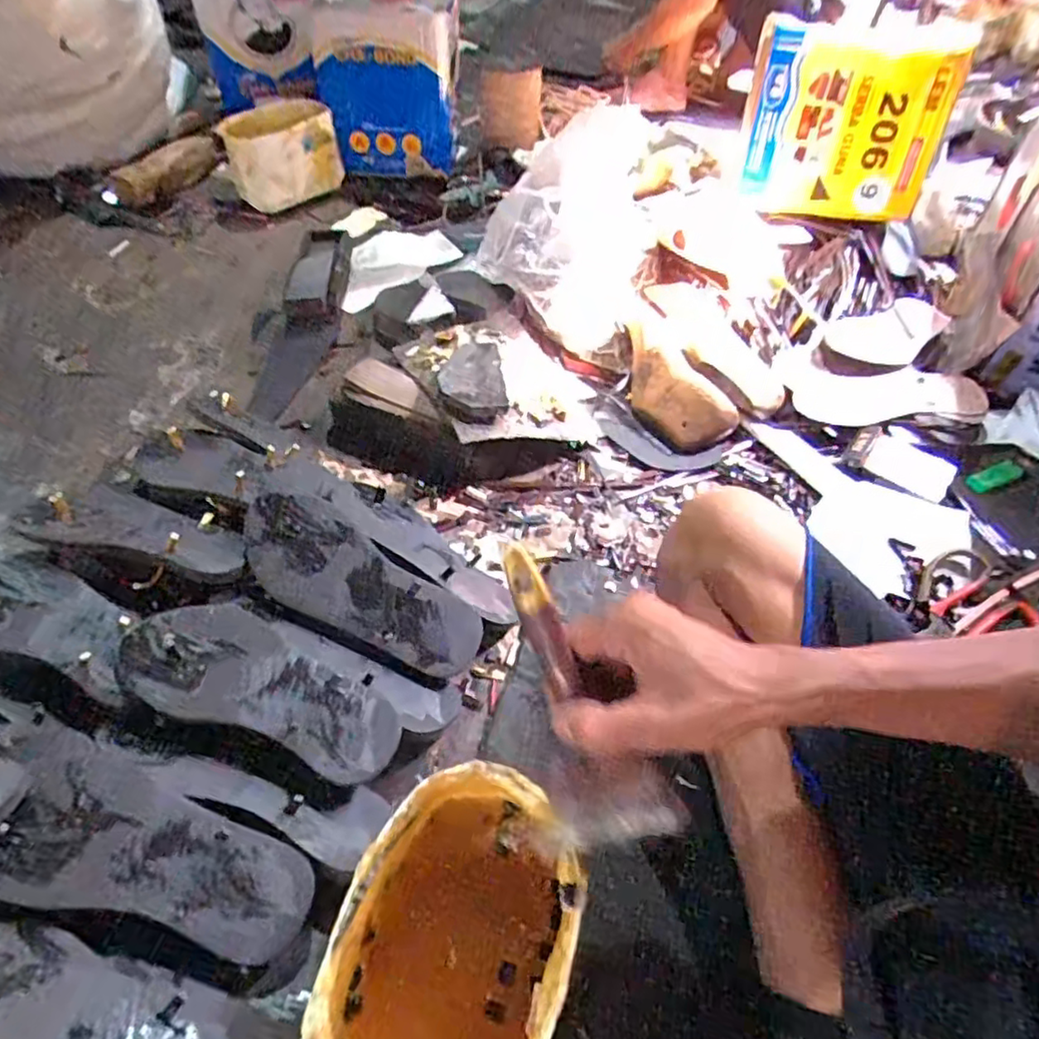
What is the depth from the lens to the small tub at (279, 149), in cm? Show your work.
Opposite edges: (229, 173), (336, 136)
Real size across the view ≈ 21.1 cm
Size in the image = √((336 - 229)² + (173 - 136)²) = 113 px
Focal length ≈ 640 px
Depth = focal length × real size / size in the image = 640 × 21.1 / 113 = 119.5 cm
